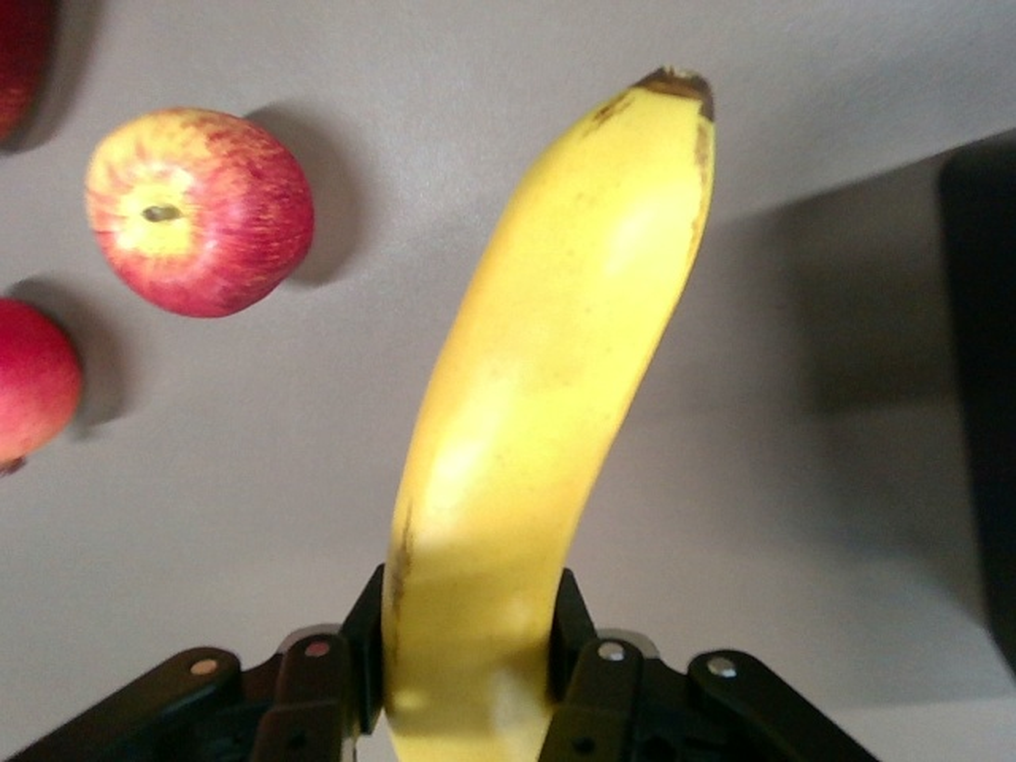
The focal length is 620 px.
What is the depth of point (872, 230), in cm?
22.7
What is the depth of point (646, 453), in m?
0.277
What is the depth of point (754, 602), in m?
0.295
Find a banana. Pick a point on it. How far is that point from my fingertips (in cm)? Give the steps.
Where the fingertips would meet: pixel (474, 620), depth ≈ 16.4 cm
Banana: pixel (577, 284), depth ≈ 9.9 cm
Ahead = object depth - fingertip depth = 9.9 - 16.4 = -6.5 cm
Right of the fingertips ≈ 2.1 cm
Down from the fingertips ≈ -7.9 cm
Distance = √(ahead² + right² + down²) = √((-6.5)² + 2.1² + (-7.9)²) = 10.4 cm
